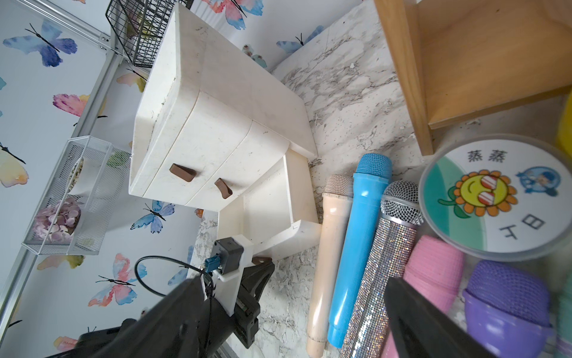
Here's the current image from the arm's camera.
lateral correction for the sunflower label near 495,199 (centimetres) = right by 14.3
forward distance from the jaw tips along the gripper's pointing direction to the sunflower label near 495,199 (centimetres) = 5.6
